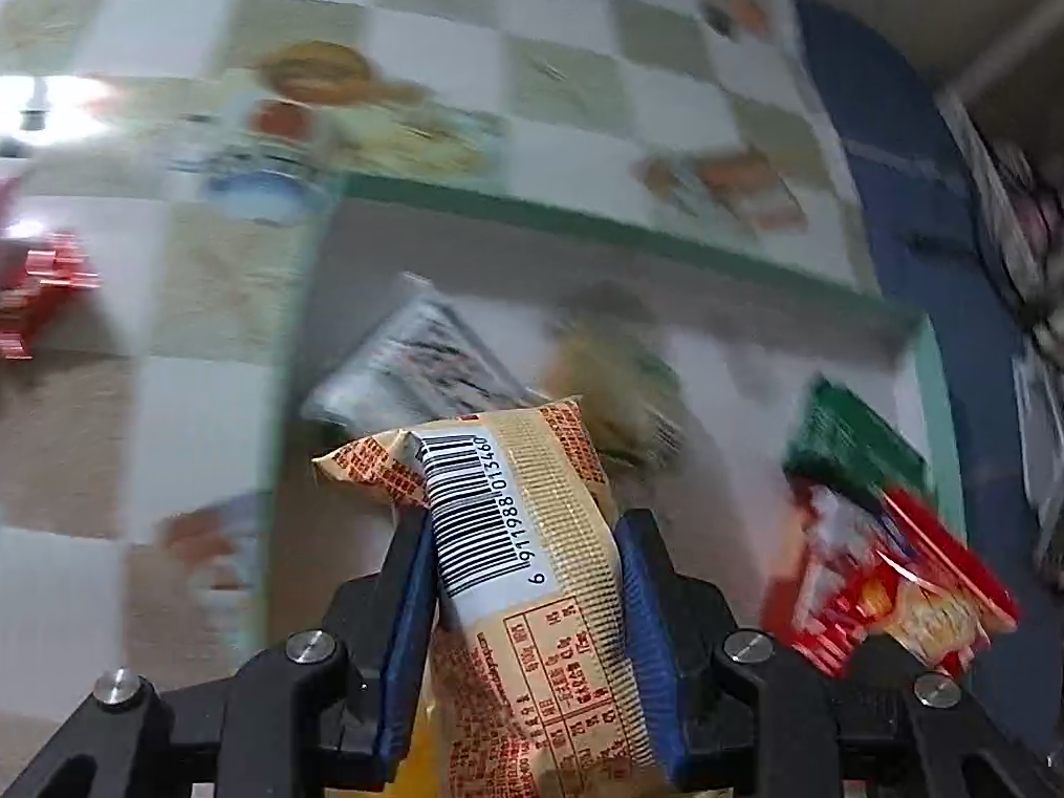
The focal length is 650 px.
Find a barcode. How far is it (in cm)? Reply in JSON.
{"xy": [484, 539], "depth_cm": 10.9}
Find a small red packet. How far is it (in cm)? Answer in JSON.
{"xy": [892, 572], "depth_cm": 19.0}
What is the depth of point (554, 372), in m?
0.200
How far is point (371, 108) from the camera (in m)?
0.252
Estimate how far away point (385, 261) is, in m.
0.222
